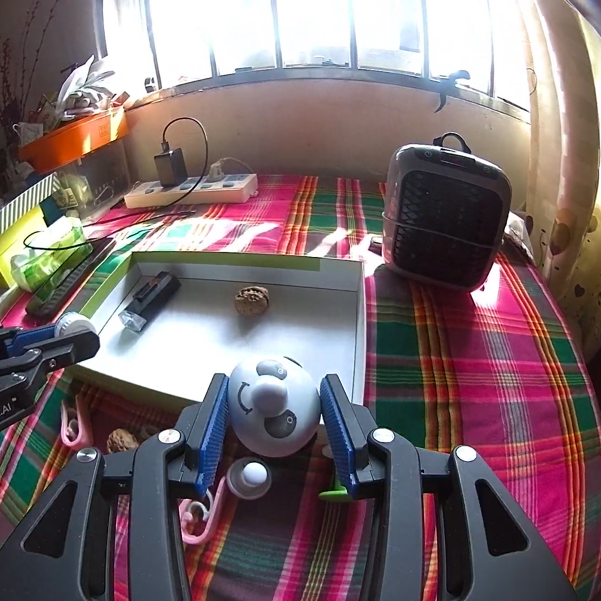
Prompt: how wide the walnut @ (252,299) is? Give it in centimeters. No need to be exact.
Response: 3 cm

Prompt: please estimate depth for the walnut @ (252,299)
Give it in centimeters. No need to be exact.
Response: 23 cm

Prompt: For the log: distance between the walnut @ (252,299) and the white panda-faced toy @ (273,395)? Give it in centimeters. No need to be exact.
Response: 13 cm

Prompt: How far into the scene is the white panda-faced toy @ (273,395), counting from the camera? Give it in centimeters. No need to be exact.
Response: 10 cm

